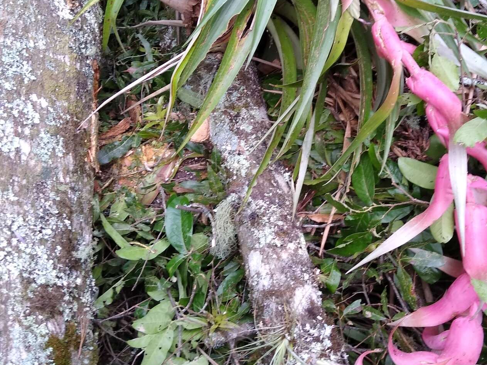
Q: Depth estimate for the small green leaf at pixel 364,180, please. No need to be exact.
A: 68 cm.
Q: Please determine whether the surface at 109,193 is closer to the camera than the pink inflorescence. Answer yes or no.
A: No.
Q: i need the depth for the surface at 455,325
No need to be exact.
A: 58 cm.
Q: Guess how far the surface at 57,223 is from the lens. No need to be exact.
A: 66 cm.
